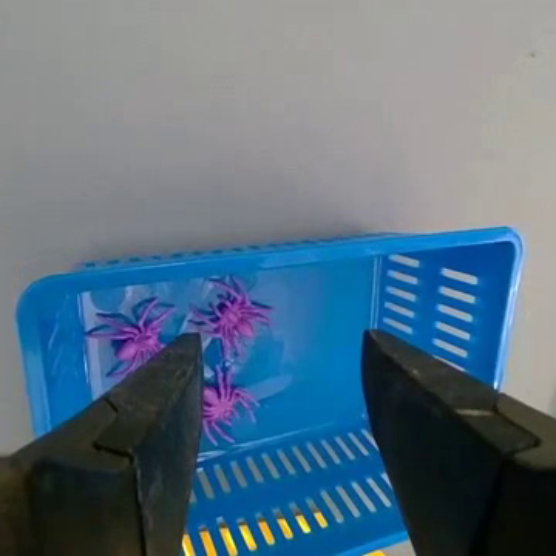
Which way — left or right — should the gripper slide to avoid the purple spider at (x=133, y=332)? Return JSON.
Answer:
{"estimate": "right"}
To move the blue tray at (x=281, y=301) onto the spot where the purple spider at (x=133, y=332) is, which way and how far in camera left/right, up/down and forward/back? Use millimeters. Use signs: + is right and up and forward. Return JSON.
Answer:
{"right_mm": -55, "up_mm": -10, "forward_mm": -19}
